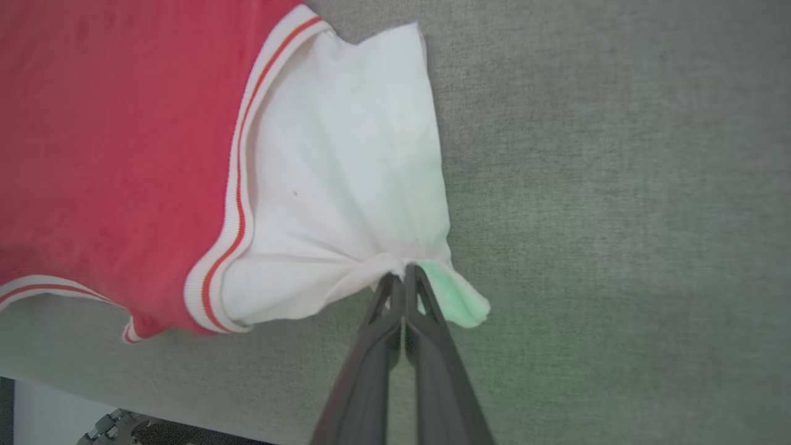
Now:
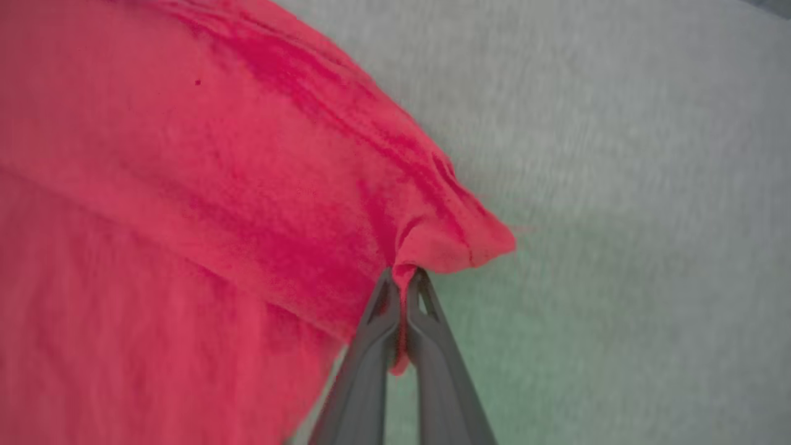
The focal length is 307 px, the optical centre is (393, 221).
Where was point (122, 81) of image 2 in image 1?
out of view
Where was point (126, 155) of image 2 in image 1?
out of view
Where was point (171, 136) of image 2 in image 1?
out of view
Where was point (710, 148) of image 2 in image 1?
out of view
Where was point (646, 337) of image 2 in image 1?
out of view
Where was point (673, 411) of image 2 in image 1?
out of view
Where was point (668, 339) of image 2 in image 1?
out of view
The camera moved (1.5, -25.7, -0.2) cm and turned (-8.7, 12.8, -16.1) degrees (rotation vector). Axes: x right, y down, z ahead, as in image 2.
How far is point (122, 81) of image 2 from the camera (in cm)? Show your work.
Same point in image 1: out of view, so can't triangulate
Depth by eye ≈ 14.1 cm
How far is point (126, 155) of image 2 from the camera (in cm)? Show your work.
Same point in image 1: out of view, so can't triangulate
Depth by eye ≈ 13.9 cm
